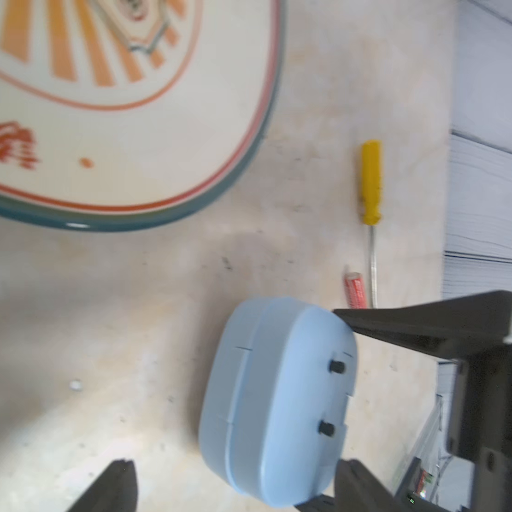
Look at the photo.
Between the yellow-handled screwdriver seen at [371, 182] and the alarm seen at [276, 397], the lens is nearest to the alarm.
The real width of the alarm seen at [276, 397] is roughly 69 mm.
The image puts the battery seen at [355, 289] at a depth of 267 mm.
